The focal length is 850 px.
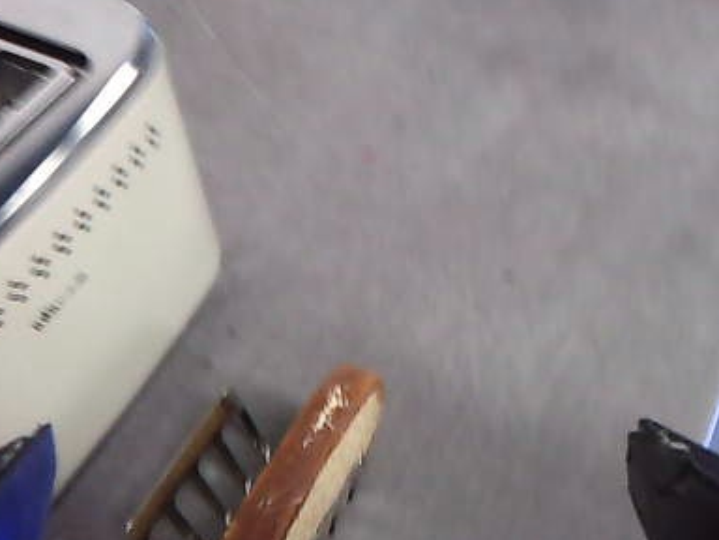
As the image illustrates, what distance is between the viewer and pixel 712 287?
0.484 meters

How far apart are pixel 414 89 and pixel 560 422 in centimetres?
26.8

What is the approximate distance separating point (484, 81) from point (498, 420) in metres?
0.263

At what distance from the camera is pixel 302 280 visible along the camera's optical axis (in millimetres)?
506

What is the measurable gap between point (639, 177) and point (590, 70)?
10.3cm

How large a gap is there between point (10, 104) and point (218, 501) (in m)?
0.211

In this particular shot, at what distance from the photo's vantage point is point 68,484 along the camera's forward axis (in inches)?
17.18

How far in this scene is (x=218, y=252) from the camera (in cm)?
49.2

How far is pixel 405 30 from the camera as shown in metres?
0.640

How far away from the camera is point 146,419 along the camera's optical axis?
1.498ft

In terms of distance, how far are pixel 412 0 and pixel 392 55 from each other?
0.216 feet

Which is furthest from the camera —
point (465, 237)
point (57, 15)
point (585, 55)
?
point (585, 55)

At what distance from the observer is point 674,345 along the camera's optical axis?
0.464 meters

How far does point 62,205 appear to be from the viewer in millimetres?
338

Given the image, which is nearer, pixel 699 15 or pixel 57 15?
pixel 57 15

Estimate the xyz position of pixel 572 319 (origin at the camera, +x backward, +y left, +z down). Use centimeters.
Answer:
(-47.8, -11.9, 2.8)

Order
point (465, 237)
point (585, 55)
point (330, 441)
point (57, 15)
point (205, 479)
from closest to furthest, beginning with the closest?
point (330, 441) → point (57, 15) → point (205, 479) → point (465, 237) → point (585, 55)

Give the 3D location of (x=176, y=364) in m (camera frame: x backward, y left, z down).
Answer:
(-0.476, 0.103, 0.053)

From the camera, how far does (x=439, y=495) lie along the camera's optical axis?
0.422 meters

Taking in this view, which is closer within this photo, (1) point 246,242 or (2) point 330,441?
(2) point 330,441

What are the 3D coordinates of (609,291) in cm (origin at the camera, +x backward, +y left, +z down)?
(-48.6, -14.2, 1.2)

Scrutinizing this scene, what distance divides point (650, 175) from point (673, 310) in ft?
0.334

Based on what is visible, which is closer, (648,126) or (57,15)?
(57,15)
